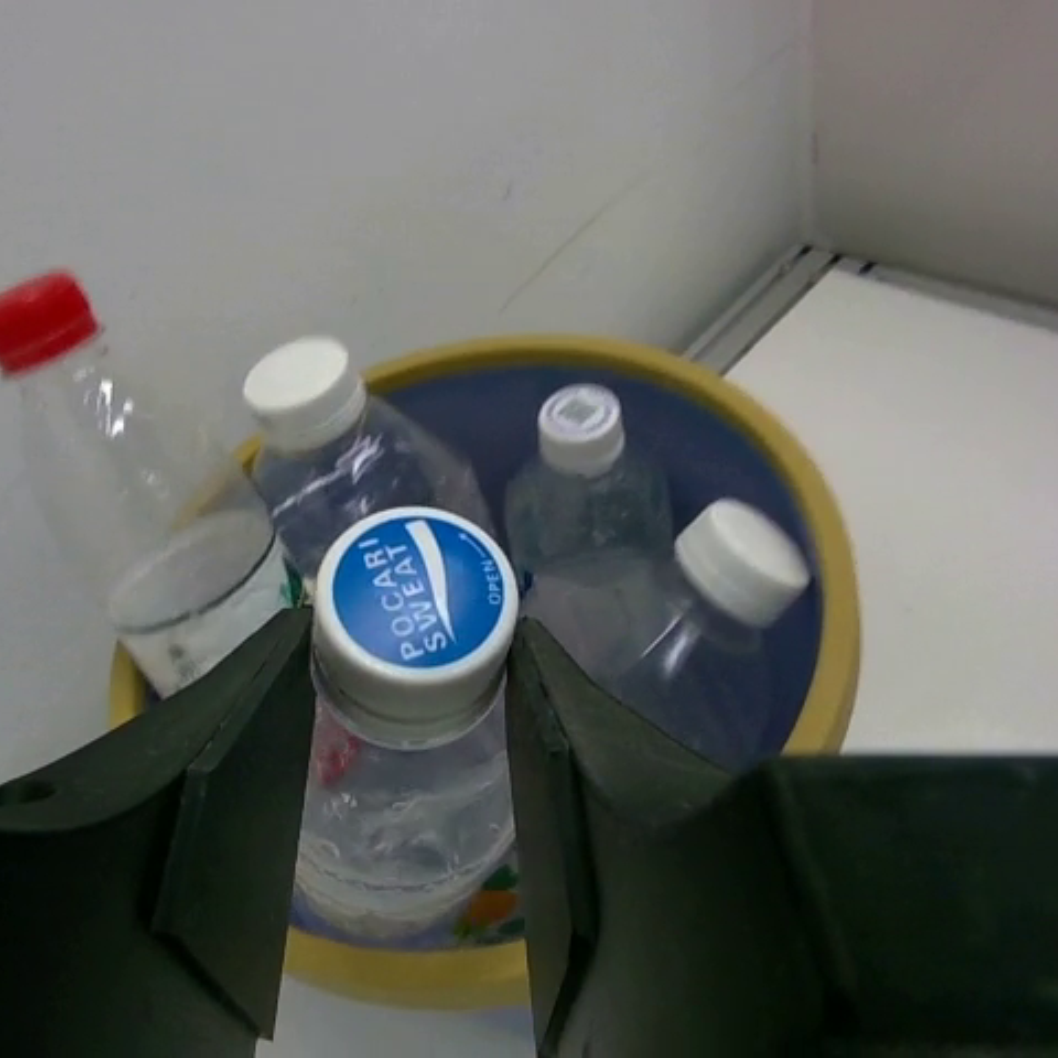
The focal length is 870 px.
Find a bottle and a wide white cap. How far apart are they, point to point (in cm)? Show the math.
Bottle: pixel (150, 505), depth ~ 26.2 cm
Wide white cap: pixel (737, 556), depth ~ 25.6 cm
Offset in the image plane ~ 17.7 cm
Depth offset = 26.2 - 25.6 = 0.6 cm
Total distance = sqrt(offset in the image plane**2 + depth offset**2) = sqrt(17.7**2 + 0.6**2) = 17.7 cm
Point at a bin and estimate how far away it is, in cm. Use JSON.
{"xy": [477, 395], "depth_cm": 36.7}
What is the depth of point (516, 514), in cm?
34.0
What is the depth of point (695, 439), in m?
0.32
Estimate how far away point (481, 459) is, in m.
0.38
